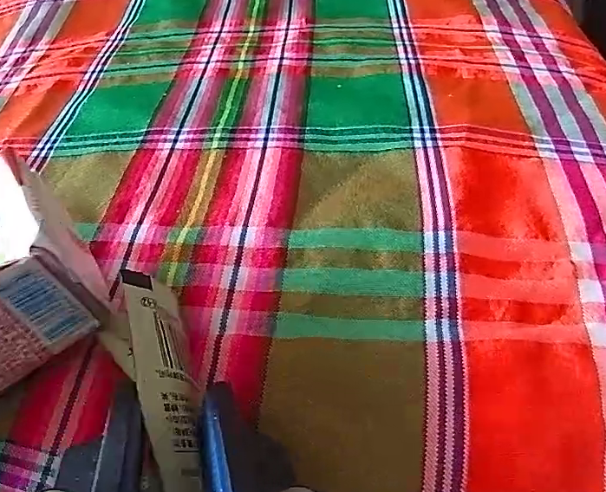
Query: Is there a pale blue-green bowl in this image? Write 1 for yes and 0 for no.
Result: 0
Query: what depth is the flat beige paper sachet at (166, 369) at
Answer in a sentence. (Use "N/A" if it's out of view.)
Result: Looking through the camera, the flat beige paper sachet at (166, 369) is about 11.4 cm away.
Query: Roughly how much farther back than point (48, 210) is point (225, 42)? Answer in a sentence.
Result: Measured from the camera, point (225, 42) sits behind point (48, 210) by 13.7 cm.
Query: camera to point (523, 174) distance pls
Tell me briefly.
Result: The camera's distance to point (523, 174) comes out to 18.5 cm.
